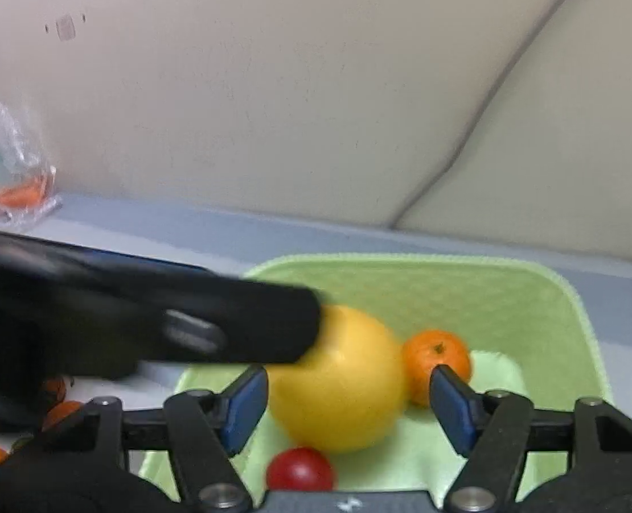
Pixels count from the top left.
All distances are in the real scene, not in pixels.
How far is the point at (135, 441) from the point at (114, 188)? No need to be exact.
roughly 47 centimeters
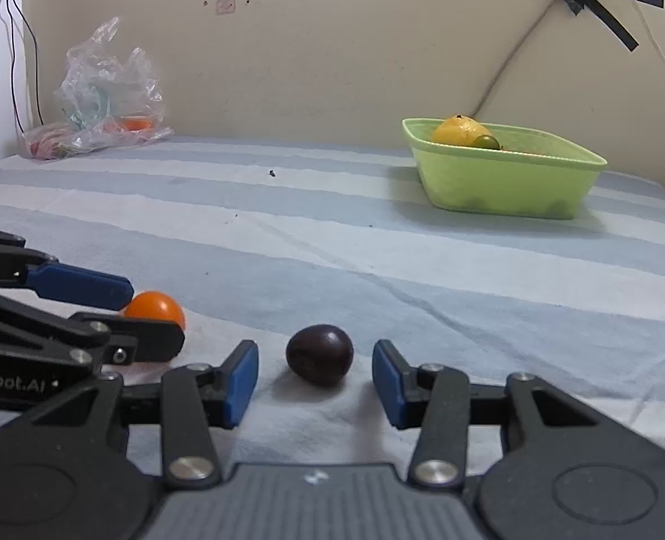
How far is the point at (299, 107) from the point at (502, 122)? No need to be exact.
roughly 29 centimeters
